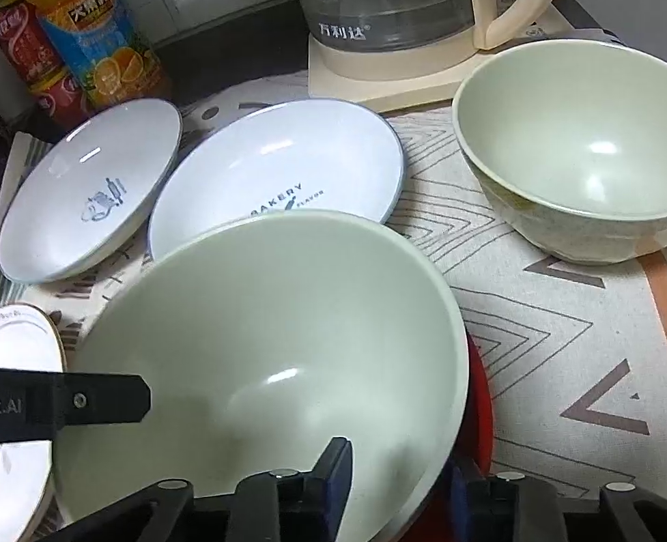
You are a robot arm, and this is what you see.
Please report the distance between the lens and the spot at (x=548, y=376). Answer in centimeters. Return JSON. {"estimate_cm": 23.7}
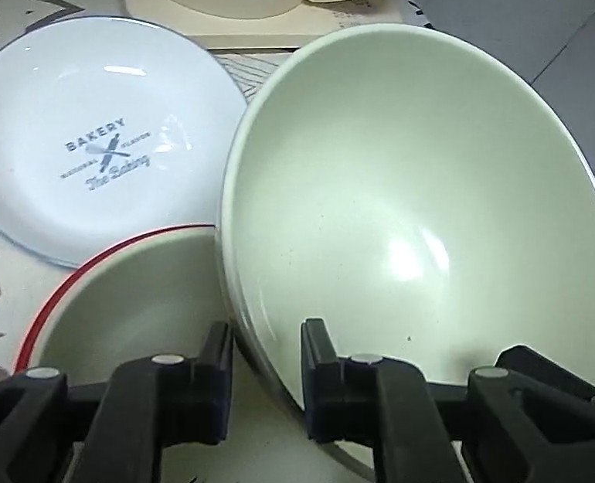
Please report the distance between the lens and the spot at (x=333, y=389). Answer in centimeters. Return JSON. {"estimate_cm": 11.1}
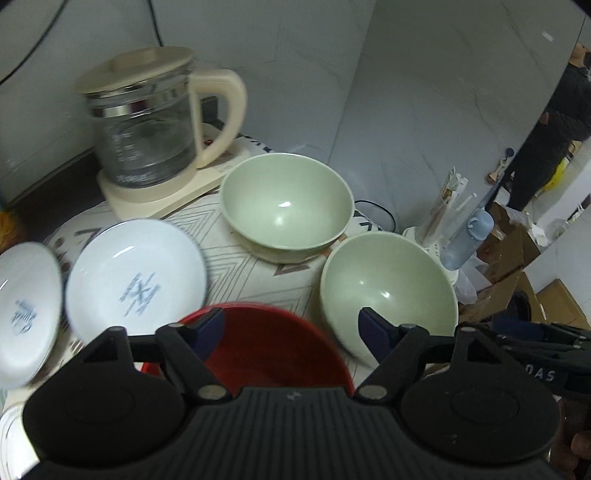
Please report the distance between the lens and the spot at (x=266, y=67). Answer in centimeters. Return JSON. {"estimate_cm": 54.1}
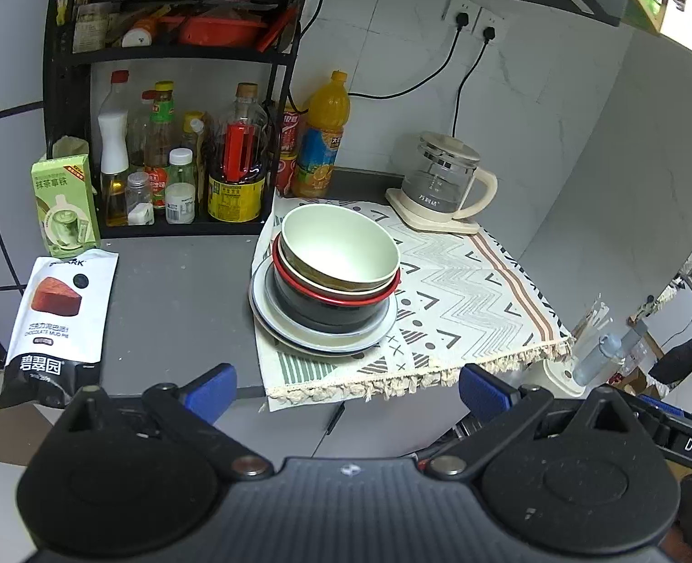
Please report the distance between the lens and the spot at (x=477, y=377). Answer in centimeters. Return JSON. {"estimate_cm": 11.8}
